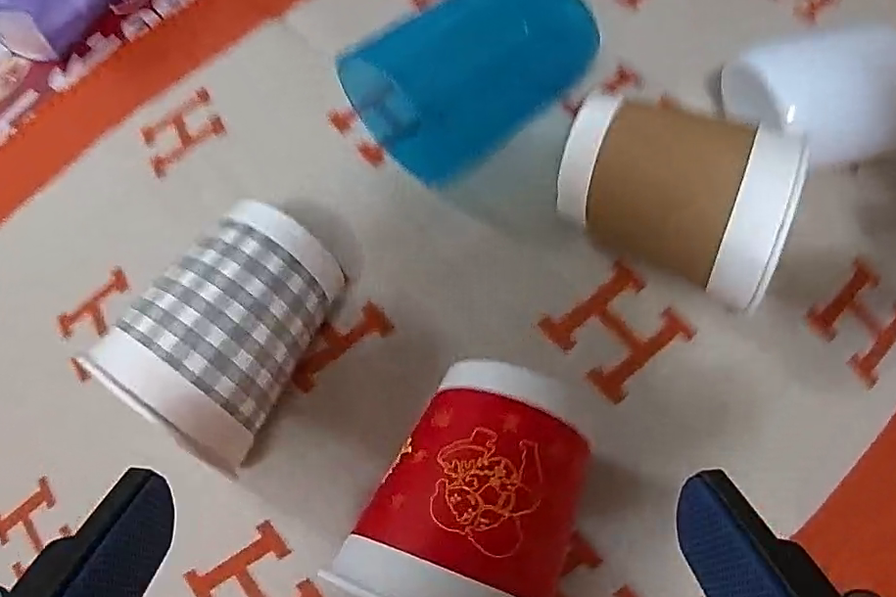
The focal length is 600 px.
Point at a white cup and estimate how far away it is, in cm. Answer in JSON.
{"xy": [853, 90], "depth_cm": 19.5}
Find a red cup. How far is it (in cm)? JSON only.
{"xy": [461, 536], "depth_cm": 14.5}
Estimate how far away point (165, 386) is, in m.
0.173
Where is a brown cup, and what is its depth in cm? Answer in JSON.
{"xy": [674, 187], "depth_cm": 18.5}
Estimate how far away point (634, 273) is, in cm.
23.2
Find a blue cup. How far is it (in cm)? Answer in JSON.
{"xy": [446, 85], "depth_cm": 21.9}
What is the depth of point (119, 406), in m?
0.245
